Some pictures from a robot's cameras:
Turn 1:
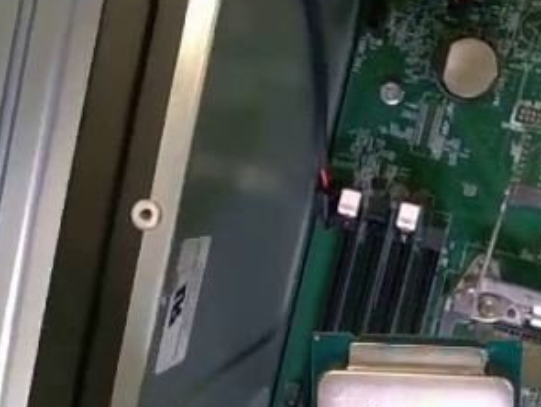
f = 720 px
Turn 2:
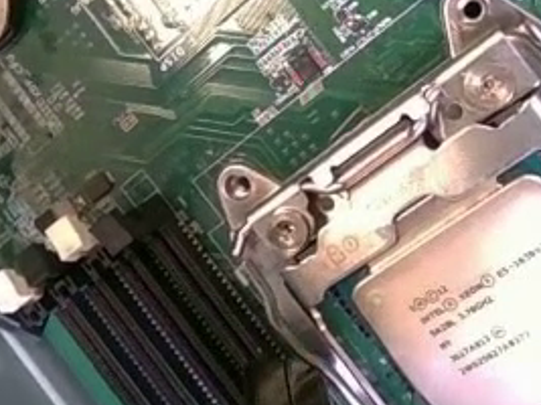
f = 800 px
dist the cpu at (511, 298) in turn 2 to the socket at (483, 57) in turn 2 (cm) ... 4.3
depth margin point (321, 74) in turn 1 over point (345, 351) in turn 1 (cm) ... 7.6
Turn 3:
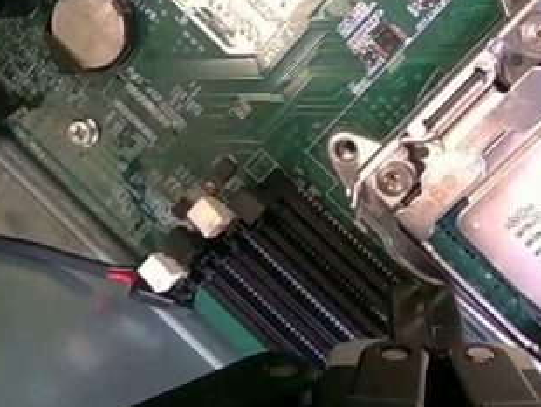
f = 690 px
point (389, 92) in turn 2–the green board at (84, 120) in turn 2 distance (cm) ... 6.6
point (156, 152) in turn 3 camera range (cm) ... 18.2
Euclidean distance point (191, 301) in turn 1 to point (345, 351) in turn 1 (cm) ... 4.0
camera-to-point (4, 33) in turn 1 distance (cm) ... 32.5
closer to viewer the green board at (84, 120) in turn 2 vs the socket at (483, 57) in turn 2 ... socket
